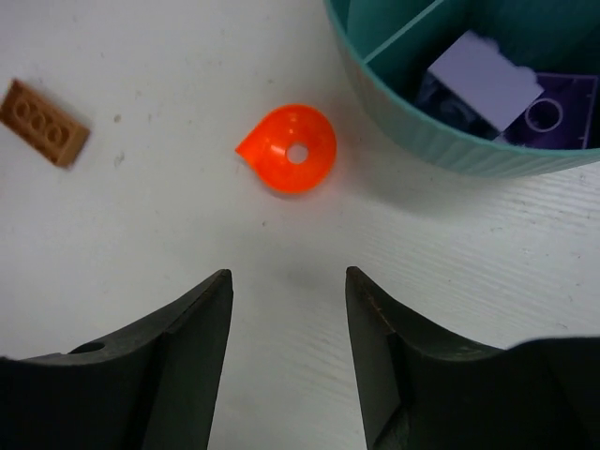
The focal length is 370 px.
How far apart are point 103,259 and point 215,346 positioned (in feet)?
0.56

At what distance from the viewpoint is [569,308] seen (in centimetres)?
18.6

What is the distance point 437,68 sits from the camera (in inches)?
4.78

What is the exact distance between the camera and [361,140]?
20.9 centimetres

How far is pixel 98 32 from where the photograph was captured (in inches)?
9.74

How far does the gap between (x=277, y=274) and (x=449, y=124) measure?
0.410ft

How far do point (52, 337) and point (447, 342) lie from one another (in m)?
0.28

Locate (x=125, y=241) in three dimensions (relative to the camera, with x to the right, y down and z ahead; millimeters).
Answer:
(-117, 9, 244)

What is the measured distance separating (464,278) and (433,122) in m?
0.11

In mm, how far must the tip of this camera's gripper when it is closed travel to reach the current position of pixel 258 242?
78

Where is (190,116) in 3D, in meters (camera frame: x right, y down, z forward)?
(-0.070, -0.070, 0.233)

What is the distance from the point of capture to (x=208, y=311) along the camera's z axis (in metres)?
0.11

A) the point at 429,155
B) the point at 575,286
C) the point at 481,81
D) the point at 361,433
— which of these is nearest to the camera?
the point at 481,81

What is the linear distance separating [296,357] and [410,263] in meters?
0.09

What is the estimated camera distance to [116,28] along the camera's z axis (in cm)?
24.4

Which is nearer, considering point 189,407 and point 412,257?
point 189,407

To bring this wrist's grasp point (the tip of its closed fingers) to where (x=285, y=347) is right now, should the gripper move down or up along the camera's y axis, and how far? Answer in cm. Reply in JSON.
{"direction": "down", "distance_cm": 5.2}

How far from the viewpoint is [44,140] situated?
24.8 cm

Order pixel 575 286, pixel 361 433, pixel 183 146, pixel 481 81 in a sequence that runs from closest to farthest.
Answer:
1. pixel 481 81
2. pixel 575 286
3. pixel 361 433
4. pixel 183 146

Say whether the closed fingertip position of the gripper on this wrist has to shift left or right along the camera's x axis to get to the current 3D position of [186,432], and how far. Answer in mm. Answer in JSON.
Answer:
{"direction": "left", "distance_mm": 22}

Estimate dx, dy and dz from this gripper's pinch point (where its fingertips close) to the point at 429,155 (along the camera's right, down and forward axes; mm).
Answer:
(61, -51, 11)

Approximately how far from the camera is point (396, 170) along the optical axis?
0.20 metres

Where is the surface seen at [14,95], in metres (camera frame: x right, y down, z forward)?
(-0.197, -0.091, 0.251)

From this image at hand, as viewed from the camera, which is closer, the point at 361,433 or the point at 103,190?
the point at 361,433

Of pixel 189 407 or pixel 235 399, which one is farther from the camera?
pixel 235 399

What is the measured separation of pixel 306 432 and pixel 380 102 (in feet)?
0.62

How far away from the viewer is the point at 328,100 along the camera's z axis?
0.698 ft
